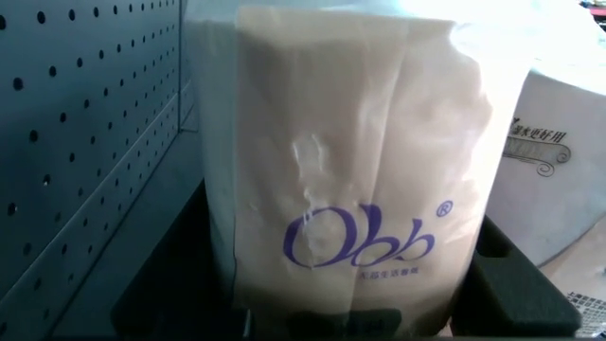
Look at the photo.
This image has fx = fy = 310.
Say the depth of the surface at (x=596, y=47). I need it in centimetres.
Roughly 13.0 centimetres from the viewpoint.

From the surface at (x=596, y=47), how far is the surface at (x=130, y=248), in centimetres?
My estimate is 30.8 centimetres.

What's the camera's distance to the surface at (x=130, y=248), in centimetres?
24.6 centimetres or so.

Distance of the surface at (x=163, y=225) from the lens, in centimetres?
It's 26.9 centimetres away.

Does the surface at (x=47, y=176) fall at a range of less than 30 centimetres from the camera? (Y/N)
Y.

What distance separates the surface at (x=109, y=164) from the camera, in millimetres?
About 234 millimetres from the camera.

